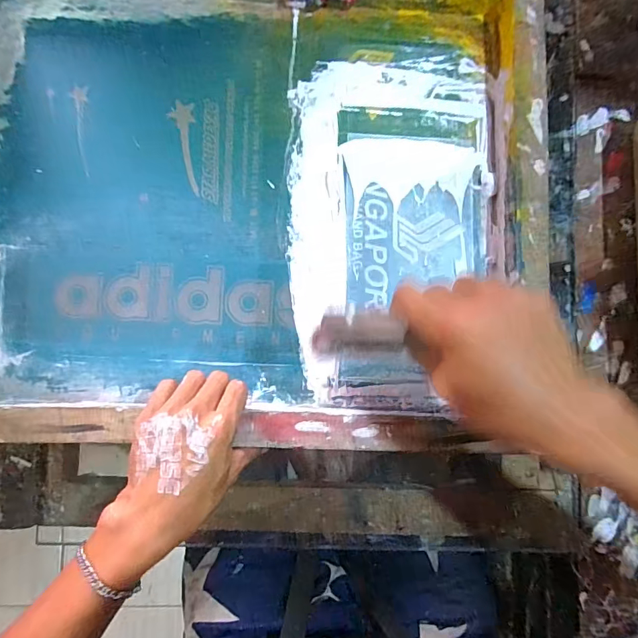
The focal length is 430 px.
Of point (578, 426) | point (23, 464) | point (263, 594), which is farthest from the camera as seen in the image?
point (263, 594)

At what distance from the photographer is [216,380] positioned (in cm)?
34.3

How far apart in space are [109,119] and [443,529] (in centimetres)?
51.8

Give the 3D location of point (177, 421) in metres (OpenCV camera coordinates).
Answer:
(-0.103, 0.075, 0.305)

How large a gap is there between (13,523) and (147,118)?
0.402 meters

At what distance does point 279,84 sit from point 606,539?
0.538 m

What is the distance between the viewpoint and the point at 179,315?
1.343 feet

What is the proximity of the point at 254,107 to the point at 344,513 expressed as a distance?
1.318ft

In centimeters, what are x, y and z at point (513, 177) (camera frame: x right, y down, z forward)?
(17.3, -12.5, 40.3)

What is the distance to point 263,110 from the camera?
1.417 ft

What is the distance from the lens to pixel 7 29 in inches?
16.81

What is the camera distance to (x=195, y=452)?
0.299 metres

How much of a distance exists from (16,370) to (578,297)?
546 millimetres

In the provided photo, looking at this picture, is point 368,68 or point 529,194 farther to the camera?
point 368,68

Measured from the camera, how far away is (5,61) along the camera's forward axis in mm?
423

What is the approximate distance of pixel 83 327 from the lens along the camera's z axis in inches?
15.87

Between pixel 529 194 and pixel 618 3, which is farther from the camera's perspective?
pixel 618 3

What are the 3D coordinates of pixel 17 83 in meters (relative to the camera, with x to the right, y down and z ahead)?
(-0.288, -0.223, 0.421)

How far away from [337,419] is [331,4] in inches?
15.66

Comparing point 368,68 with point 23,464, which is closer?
point 23,464

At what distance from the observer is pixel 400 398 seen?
1.331 ft

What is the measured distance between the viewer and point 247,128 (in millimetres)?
429

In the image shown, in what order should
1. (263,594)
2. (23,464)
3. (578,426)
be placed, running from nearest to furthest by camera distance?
(578,426) → (23,464) → (263,594)
